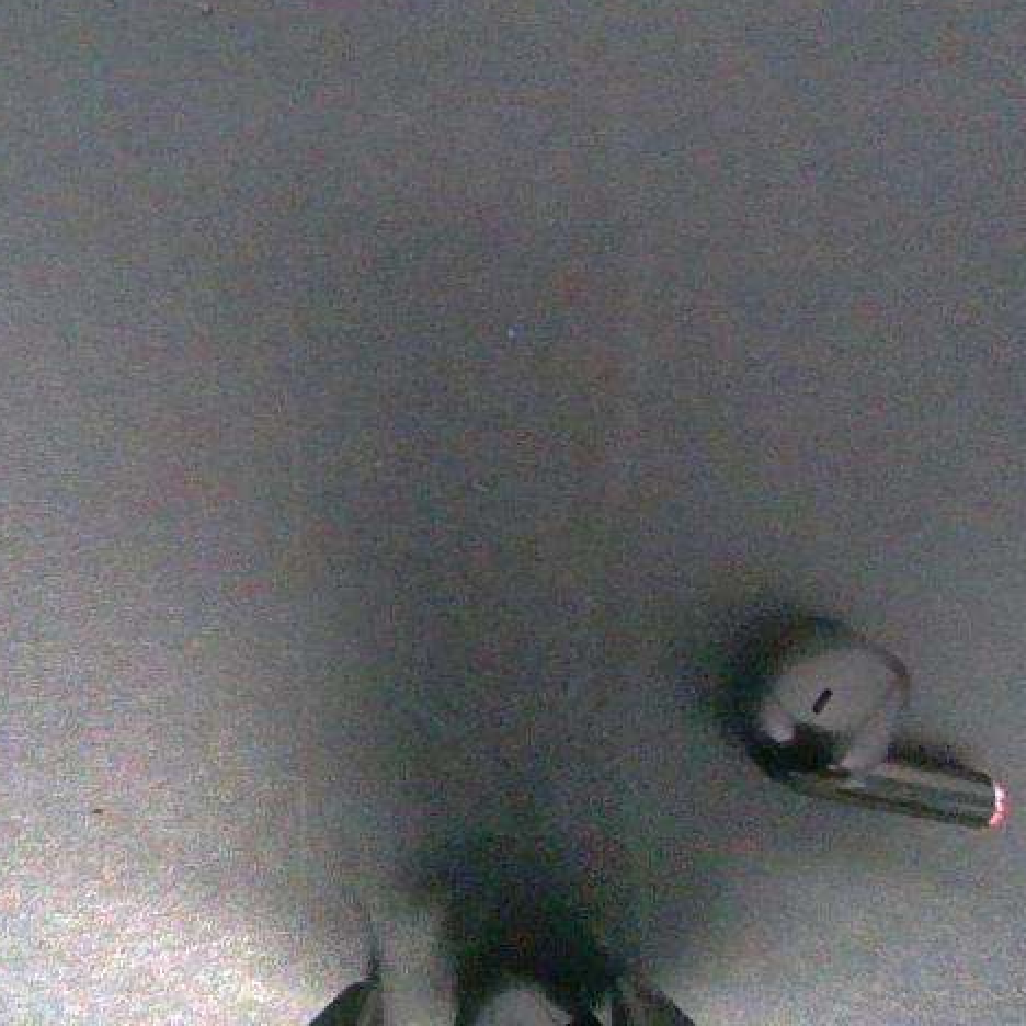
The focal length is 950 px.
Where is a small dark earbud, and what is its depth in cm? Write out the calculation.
Location: (827, 702)
Endpoints: (762, 673), (1001, 819)
Apparent span = √((1001 − 762)² + (819 − 673)²) = 280 px
Physical span ≈ 3.2 cm
Depth = focal length × physical span ÷ apparent span = 950 × 3.2 ÷ 280 = 10.9 cm
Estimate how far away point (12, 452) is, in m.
0.11
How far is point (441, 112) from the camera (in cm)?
10.2
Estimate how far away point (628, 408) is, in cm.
10.4
